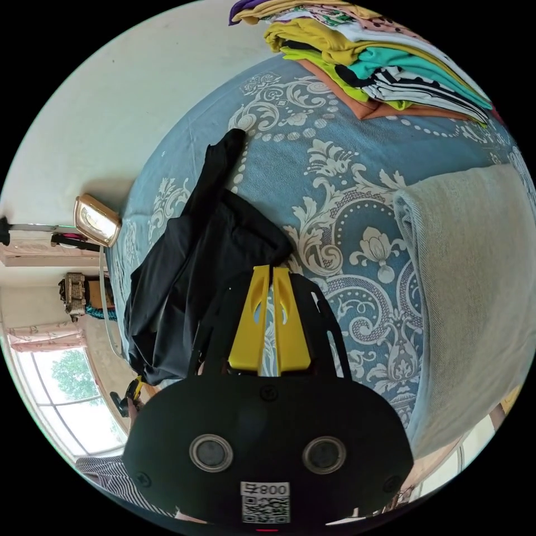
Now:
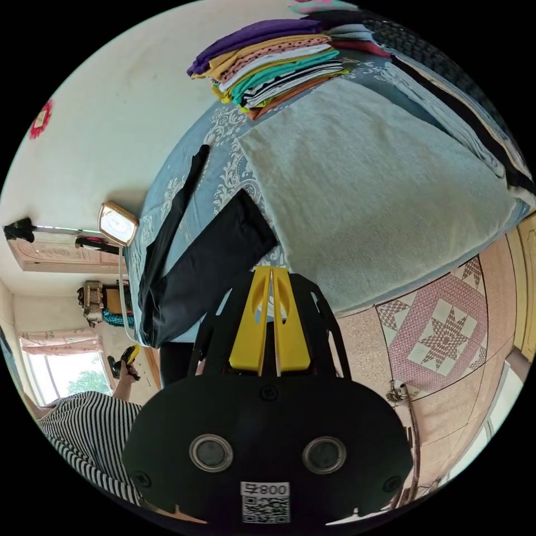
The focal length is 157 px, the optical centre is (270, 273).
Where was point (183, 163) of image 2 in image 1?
[187, 156]
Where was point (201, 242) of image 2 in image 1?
hidden
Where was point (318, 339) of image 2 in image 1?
on the gripper
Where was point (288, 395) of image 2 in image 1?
on the gripper
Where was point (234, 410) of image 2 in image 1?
on the gripper
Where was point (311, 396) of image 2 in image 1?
on the gripper
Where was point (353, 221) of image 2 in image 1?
out of view
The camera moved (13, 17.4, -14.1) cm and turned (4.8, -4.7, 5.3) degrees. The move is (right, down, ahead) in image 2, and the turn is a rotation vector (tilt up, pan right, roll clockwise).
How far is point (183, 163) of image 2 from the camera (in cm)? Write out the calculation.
Match in image 1: (187, 156)
Lens distortion: too large to triangulate
Depth ≈ 41.4 cm
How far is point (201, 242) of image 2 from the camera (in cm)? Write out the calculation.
Match in image 1: hidden, so can't triangulate
Depth ≈ 32.4 cm
